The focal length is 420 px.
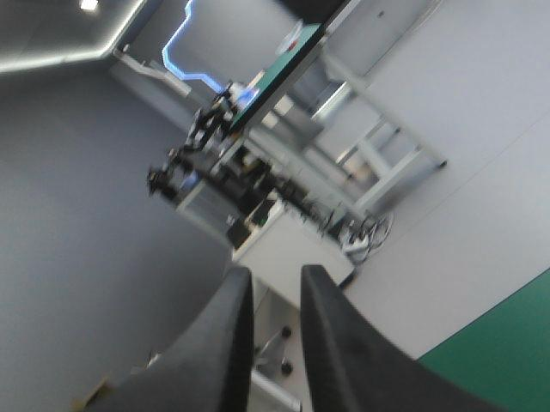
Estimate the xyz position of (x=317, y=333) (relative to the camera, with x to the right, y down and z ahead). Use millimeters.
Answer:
(9, 31, 88)

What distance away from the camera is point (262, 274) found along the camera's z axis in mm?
2326

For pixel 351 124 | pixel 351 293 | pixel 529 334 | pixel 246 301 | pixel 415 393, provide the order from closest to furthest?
pixel 415 393 < pixel 246 301 < pixel 529 334 < pixel 351 293 < pixel 351 124

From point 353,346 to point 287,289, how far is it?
2.35m

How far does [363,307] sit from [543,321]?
1.67 meters

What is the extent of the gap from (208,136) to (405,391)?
10.532ft

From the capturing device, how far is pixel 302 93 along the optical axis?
374.2cm

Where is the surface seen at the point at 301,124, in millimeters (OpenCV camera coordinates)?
(252, -518, 3604)

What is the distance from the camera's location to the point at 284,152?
117.08 inches

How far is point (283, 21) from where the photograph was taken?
3.72m

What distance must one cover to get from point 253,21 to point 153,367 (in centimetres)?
395.3

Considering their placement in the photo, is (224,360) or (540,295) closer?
(224,360)

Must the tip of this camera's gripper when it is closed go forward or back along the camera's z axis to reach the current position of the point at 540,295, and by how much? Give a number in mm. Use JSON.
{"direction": "forward", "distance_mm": 398}

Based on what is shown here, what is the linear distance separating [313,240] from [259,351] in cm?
77.2

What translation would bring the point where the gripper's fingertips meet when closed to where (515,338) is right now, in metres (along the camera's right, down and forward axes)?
(0.281, 0.148, 0.379)

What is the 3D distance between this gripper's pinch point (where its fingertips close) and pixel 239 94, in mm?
3036

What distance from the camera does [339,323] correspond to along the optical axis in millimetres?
85

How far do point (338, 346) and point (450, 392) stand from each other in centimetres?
2.0

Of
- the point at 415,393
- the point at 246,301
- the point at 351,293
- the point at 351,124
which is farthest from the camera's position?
the point at 351,124

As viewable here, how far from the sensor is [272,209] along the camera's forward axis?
7.824 ft

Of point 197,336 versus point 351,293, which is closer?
point 197,336

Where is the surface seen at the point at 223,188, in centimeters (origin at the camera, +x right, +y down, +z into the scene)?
(-32.9, 2.4, 287.3)

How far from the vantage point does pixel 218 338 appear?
0.264ft

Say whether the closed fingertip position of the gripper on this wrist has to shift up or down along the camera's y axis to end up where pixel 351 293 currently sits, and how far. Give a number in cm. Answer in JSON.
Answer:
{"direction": "down", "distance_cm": 54.1}

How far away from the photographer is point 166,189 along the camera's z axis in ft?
9.85

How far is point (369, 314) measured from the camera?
2015mm

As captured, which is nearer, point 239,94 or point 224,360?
point 224,360
